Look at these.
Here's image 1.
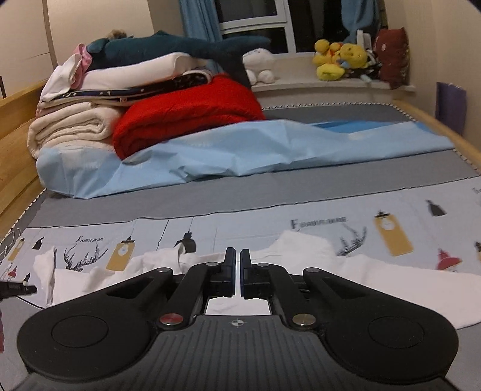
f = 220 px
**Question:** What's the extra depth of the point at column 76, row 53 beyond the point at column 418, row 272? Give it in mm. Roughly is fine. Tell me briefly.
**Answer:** The gap is 342 mm.

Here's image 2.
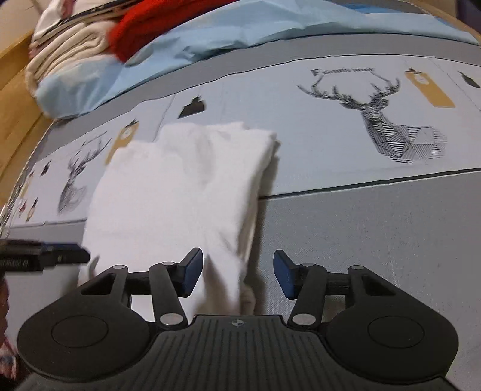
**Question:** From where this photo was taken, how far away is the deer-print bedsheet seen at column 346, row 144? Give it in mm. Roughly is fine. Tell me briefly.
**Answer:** 245 mm, roughly.

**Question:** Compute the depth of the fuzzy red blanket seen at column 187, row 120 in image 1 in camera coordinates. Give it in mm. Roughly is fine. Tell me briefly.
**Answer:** Roughly 680 mm.

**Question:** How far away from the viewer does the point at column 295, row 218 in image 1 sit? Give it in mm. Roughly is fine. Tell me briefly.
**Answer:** Depth: 485 mm.

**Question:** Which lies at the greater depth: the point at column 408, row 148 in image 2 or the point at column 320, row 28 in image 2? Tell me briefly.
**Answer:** The more distant is the point at column 320, row 28 in image 2.

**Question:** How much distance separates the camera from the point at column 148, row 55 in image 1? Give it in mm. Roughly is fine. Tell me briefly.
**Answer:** Roughly 735 mm.

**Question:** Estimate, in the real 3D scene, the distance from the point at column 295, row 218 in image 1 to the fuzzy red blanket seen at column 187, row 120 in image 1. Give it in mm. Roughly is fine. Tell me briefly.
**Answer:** Somewhere around 458 mm.

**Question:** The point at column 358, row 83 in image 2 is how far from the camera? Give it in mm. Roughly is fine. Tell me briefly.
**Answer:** About 300 mm from the camera.

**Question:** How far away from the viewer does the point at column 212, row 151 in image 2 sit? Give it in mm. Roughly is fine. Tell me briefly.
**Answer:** Roughly 237 mm from the viewpoint.

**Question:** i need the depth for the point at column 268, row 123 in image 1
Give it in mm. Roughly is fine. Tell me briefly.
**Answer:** It's roughly 642 mm from the lens.

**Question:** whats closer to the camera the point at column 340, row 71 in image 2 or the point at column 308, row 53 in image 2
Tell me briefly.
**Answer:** I'd say the point at column 340, row 71 in image 2.

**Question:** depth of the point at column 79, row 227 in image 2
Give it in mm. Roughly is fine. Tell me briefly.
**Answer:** Roughly 328 mm.

